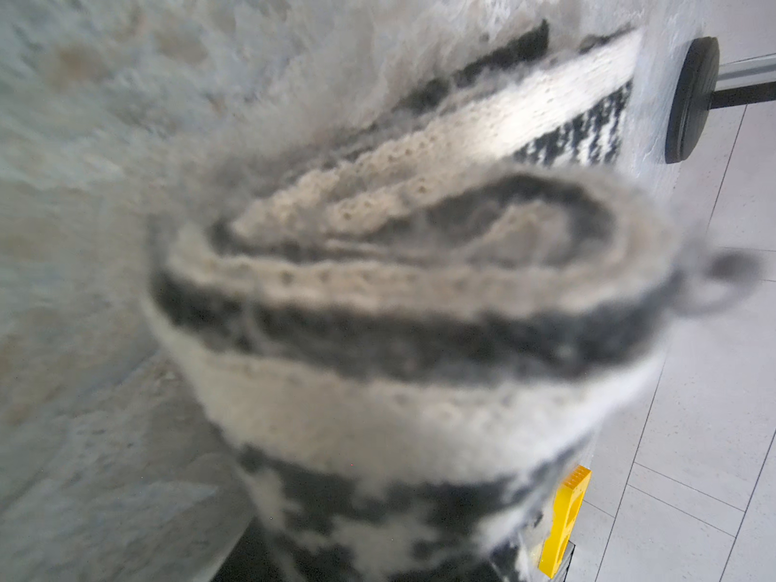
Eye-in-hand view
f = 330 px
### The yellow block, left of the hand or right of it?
Right

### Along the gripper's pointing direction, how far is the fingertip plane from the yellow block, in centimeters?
About 17.6 cm

